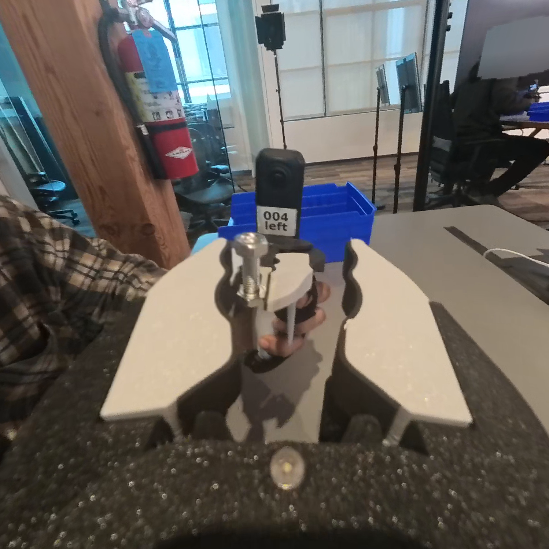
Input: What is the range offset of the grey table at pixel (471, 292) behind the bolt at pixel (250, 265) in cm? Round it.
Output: 28 centimeters.
